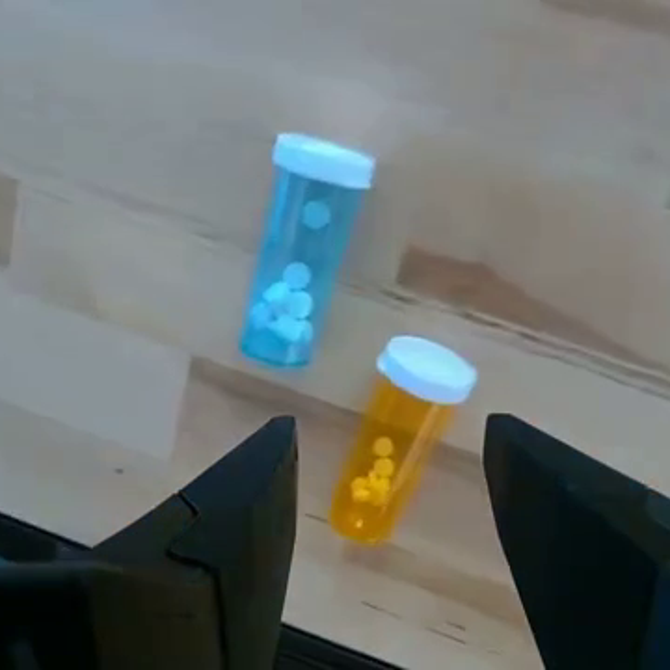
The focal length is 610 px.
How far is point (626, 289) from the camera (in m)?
0.169
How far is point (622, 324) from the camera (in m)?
0.172
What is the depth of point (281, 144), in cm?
15.5
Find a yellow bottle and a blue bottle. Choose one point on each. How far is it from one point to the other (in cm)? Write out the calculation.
Yellow bottle: at (428, 378), depth: about 16.7 cm
Blue bottle: at (324, 170), depth: about 15.5 cm
Offset in the image plane: about 6.1 cm
Depth offset = 16.7 - 15.5 = 1.2 cm
Total distance = sqrt(offset in the image plane^2 + depth offset^2) = sqrt(6.1^2 + 1.2^2) = 6.2 cm
